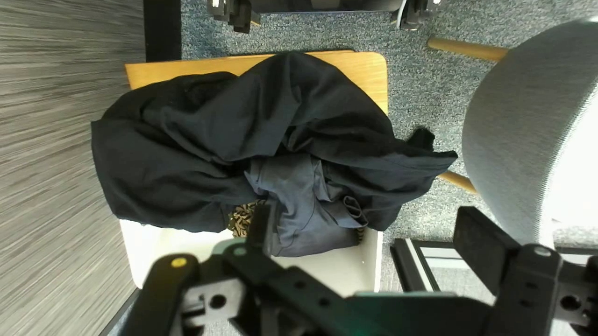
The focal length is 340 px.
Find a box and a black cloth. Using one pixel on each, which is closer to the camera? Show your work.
Box: at (336, 270), depth ≈ 57.2 cm
Black cloth: at (224, 126), depth ≈ 39.4 cm
Depths: 39.4 < 57.2
Closer: black cloth
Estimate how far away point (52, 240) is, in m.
0.690
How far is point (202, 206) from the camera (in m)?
0.451
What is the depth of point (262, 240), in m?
0.125
